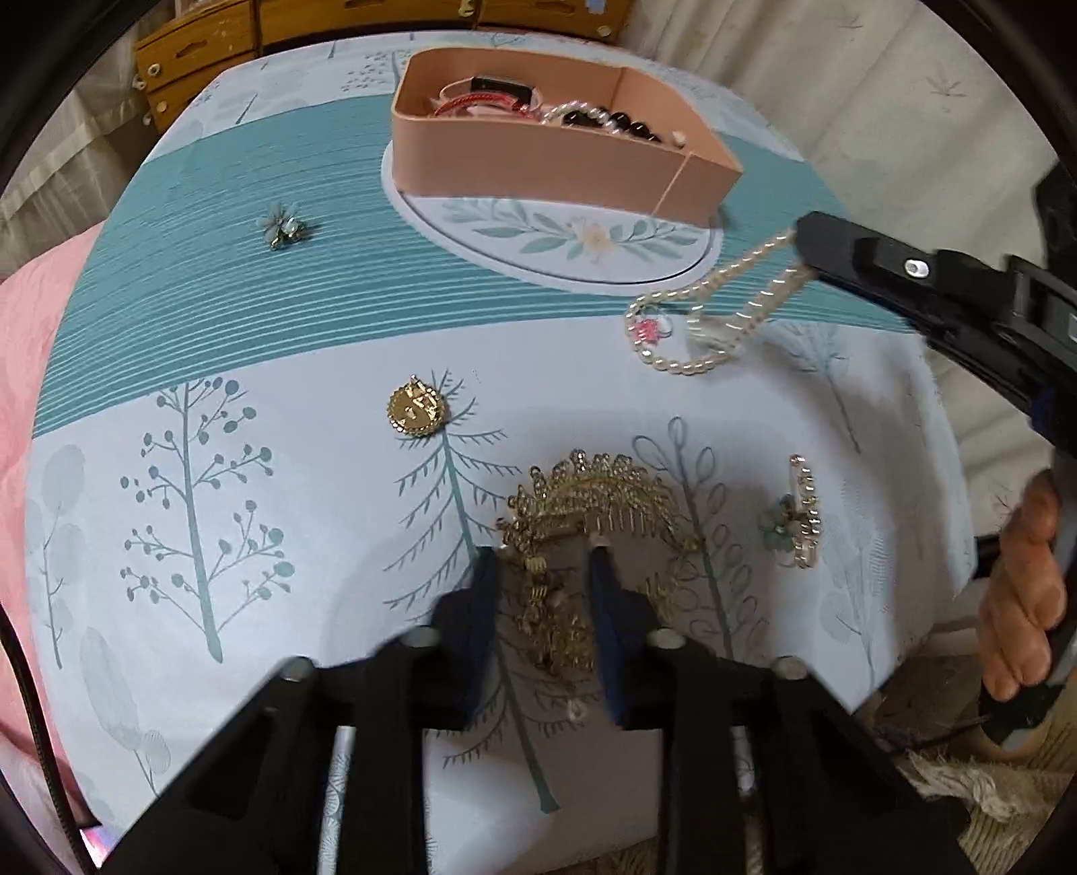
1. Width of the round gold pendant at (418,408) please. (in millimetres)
That'd be about 22 millimetres.
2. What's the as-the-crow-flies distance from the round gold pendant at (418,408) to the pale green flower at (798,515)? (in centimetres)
The distance is about 15.6 centimetres.
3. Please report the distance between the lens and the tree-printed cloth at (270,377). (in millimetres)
Somewhere near 130 millimetres.
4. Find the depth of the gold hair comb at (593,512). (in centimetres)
About 14.0 centimetres.
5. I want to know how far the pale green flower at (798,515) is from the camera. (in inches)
The pale green flower at (798,515) sits about 5.8 inches away.
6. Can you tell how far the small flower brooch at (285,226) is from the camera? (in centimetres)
Roughly 13.8 centimetres.
